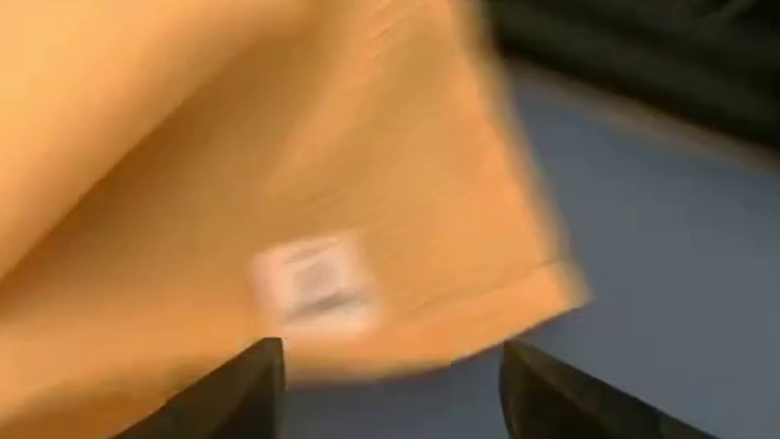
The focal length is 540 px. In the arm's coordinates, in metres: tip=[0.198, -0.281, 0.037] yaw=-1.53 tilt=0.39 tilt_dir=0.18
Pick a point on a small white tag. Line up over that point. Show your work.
Small white tag: pixel (316, 291)
Going straight down, the gripper lands at: (395, 344)
Error right in the picture ≈ -0.019 m
Error up in the picture ≈ 0.013 m
Picture right, in the arm's axes = (cos(yaw), sin(yaw)) = (cos(-1.53), sin(-1.53)) = (0.041, -0.999)
Picture up, in the arm's axes = (-sin(yaw), cos(yaw)) = (0.999, 0.041)
Move = error right × picture right + error up × picture up = -0.019 × (0.041, -0.999) + 0.013 × (0.999, 0.041) = (0.012, 0.020) m
New position = tip + move = (0.198, -0.281) + (0.012, 0.020) = (0.210, -0.261) m
Length of the move = √(0.012² + 0.020²) = 0.023 m
Lined up to begin with (within 0.02 m)? 0.023 ≥ 0.02, so no
